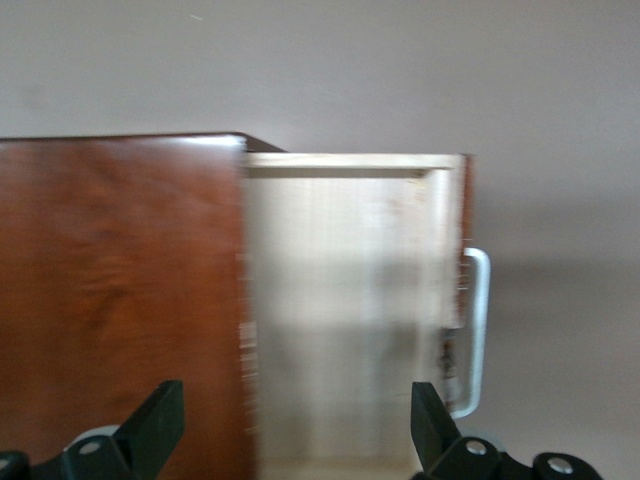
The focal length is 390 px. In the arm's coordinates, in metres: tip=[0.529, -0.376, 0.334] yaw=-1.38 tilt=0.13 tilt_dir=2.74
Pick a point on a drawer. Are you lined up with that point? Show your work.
Drawer: at (340, 290)
Where the gripper would land: (328, 265)
Error right in the picture ≈ 0.012 m
Error up in the picture ≈ -0.027 m
Picture right, in the arm's axes = (cos(yaw), sin(yaw)) = (cos(-1.38), sin(-1.38)) = (0.190, -0.982)
Picture up, in the arm's axes = (-sin(yaw), cos(yaw)) = (0.982, 0.190)
Move = error right × picture right + error up × picture up = 0.012 × (0.190, -0.982) + (-0.027) × (0.982, 0.190) = (-0.024, -0.017) m
New position = tip + move = (0.529, -0.376) + (-0.024, -0.017) = (0.505, -0.393) m
Distance to move = √((-0.024)² + (-0.017)²) = 0.029 m
Lined up (within 0.02 m)? 0.029 ≥ 0.02, so no
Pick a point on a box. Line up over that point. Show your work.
Box: at (120, 300)
Where the gripper would land: (328, 265)
Error right in the picture ≈ -0.156 m
Error up in the picture ≈ -0.005 m
Picture right, in the arm's axes = (cos(yaw), sin(yaw)) = (cos(-1.38), sin(-1.38)) = (0.190, -0.982)
Picture up, in the arm's axes = (-sin(yaw), cos(yaw)) = (0.982, 0.190)
Move = error right × picture right + error up × picture up = -0.156 × (0.190, -0.982) + (-0.005) × (0.982, 0.190) = (-0.035, 0.152) m
New position = tip + move = (0.529, -0.376) + (-0.035, 0.152) = (0.494, -0.224) m
Distance to move = √((-0.035)² + 0.152²) = 0.156 m
Lined up to begin with (within 0.02 m)? 0.156 ≥ 0.02, so no
